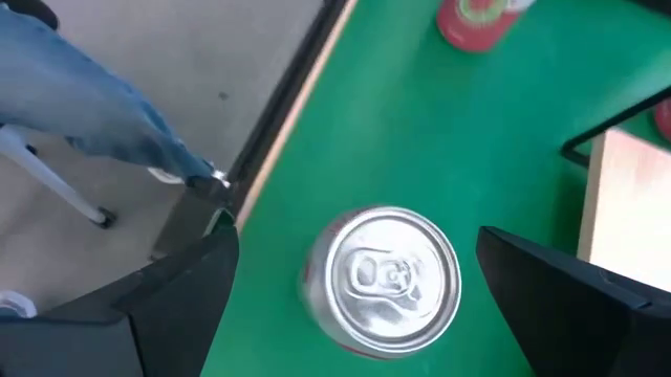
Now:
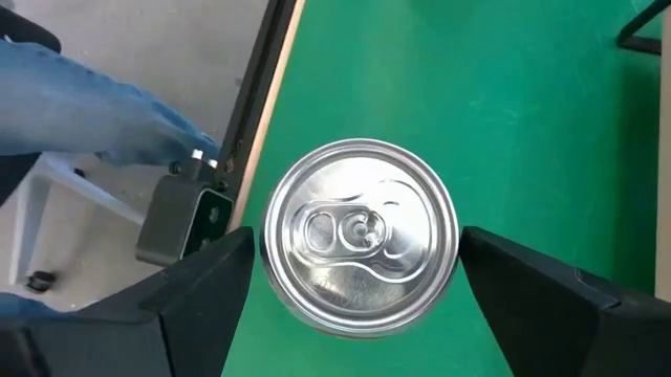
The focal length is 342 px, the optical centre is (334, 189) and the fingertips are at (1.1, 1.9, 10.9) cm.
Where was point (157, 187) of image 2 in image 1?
[183, 200]
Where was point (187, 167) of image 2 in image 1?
[208, 185]
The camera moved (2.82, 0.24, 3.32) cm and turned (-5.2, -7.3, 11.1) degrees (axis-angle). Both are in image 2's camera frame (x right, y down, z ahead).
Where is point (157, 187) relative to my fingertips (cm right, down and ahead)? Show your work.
In image 1: (183, 200)
Lens distortion: small
Corrected for the turn = (183, 200) rotated by (5.2, 7.3, -11.1) degrees = (234, 193)
Shift in x = 234 - 157 = 77 px
Pixels from centre = 234 - 334 = -100 px
Depth = (focal length * move right - pixels from centre * move ahead) / shift = (342 * 2.82 - (-100) * 3.32) / 77 = (964.44 - (-332)) / 77 = 1296.44 / 77 = 16.8 cm
Right of the camera = (x - centre x) * depth / focal length = (157 - 334) * 16.8 / 342 = -8.7 cm
Down from the camera = (y - centre y) * depth / focal length = (187 - 189) * 16.8 / 342 = -0.1 cm
From the fingertips = (right, down, depth) - fingertips = (-8.7, -0.1, 16.8) - (1.1, 1.9, 10.9) = (-9.8, -2.0, 5.9) cm
If I closed now, would that point be between the fingertips? no
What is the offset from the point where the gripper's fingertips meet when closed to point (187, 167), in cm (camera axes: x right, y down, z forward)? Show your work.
In image 1: (208, 185)
Lens distortion: small
Corrected for the turn = (208, 185) rotated by (5.2, 7.3, -11.1) degrees = (254, 174)
Shift in x = 254 - 187 = 67 px
Pixels from centre = 254 - 334 = -80 px
Depth = (focal length * move right - pixels from centre * move ahead) / shift = (342 * 2.82 - (-80) * 3.32) / 67 = (964.44 - (-265.6)) / 67 = 1230.04 / 67 = 18.4 cm
Right of the camera = (x - centre x) * depth / focal length = (187 - 334) * 18.4 / 342 = -7.9 cm
Down from the camera = (y - centre y) * depth / focal length = (167 - 189) * 18.4 / 342 = -1.2 cm
From the fingertips = (right, down, depth) - fingertips = (-7.9, -1.2, 18.4) - (1.1, 1.9, 10.9) = (-9.0, -3.1, 7.5) cm
If I closed now, would that point be between the fingertips? no
